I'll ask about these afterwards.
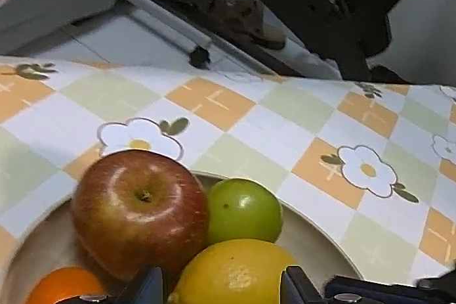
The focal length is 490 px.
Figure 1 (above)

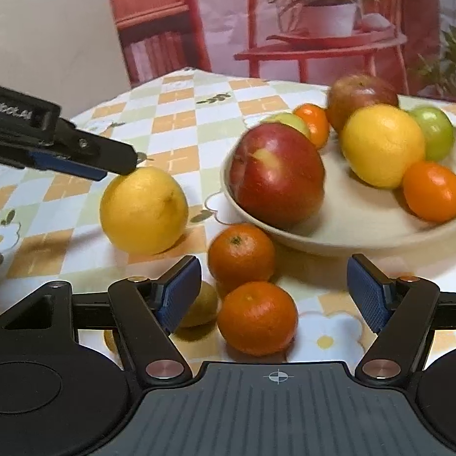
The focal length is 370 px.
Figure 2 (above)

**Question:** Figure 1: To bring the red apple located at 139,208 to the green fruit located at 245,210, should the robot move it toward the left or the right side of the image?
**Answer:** right

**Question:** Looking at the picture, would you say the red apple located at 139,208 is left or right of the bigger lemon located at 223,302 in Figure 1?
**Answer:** left

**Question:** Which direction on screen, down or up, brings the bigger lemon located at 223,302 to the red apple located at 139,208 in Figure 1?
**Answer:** up

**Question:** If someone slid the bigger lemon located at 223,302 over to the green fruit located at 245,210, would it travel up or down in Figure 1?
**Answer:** up

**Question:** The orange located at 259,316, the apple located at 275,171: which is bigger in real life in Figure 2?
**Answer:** apple

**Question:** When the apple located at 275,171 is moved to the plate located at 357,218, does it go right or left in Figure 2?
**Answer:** right

